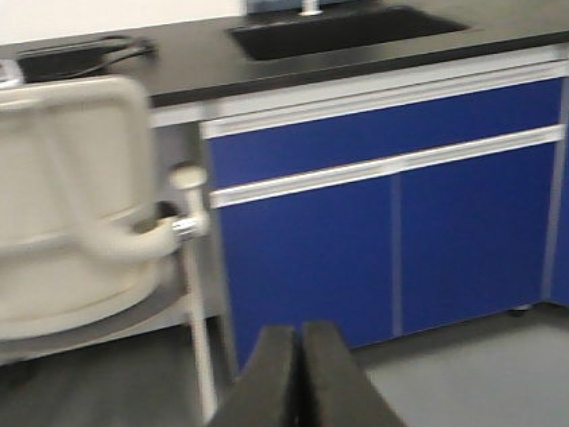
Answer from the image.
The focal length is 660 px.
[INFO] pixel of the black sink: (x=341, y=33)
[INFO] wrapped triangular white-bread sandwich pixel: can't see any wrapped triangular white-bread sandwich
